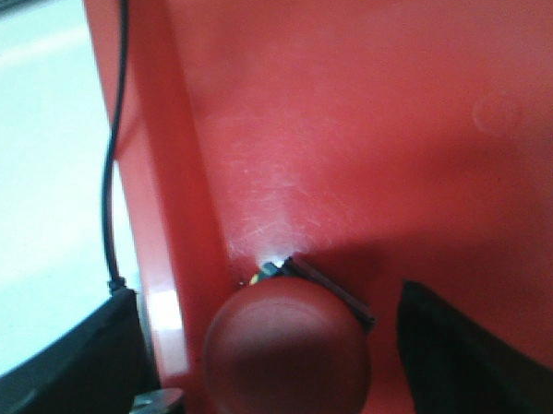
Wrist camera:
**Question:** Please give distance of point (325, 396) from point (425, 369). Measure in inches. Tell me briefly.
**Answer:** Going straight from point (325, 396) to point (425, 369) covers 0.9 in.

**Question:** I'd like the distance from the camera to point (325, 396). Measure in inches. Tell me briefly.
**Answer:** From the viewpoint of this photo, point (325, 396) is 3.8 in away.

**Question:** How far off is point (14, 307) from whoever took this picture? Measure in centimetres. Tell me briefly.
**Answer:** Measured from the camera, point (14, 307) is 19.8 cm away.

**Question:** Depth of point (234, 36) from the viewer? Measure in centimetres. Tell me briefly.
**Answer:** Point (234, 36) lies at roughly 18.7 cm from the camera.

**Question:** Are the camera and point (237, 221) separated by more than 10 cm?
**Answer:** Yes.

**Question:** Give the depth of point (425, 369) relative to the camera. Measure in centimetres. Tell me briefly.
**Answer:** Point (425, 369) lies at roughly 10.1 cm from the camera.

